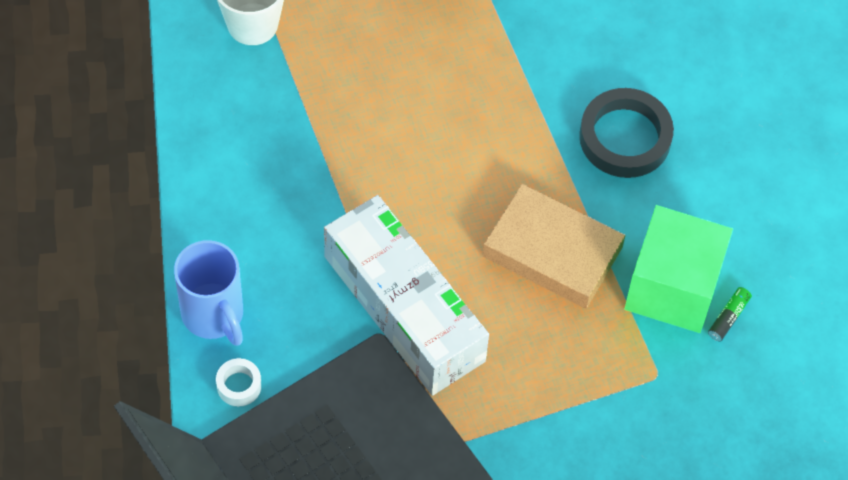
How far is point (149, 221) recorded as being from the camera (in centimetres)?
346.0

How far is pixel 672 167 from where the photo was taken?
2.506 meters

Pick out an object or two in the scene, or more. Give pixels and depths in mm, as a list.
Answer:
- box (405,294): 2339 mm

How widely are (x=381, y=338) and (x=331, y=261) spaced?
0.355ft

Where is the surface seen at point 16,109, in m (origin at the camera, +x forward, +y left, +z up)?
(3.549, 0.657, 0.210)

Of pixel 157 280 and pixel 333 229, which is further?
pixel 157 280

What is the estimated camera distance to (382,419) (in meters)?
2.336

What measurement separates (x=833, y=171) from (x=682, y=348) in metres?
0.292

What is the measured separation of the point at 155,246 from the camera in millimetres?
3440

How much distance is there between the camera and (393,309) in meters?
2.330

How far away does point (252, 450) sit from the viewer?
2.315m

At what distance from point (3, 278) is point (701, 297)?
1427 mm

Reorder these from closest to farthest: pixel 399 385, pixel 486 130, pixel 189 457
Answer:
pixel 189 457 < pixel 399 385 < pixel 486 130

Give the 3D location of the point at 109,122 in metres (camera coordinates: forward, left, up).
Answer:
(3.543, 0.506, 0.189)

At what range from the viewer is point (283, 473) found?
2.303 meters

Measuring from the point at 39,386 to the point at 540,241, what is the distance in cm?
116.8

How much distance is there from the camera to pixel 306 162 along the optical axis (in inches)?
98.21

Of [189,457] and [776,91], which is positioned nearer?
[189,457]
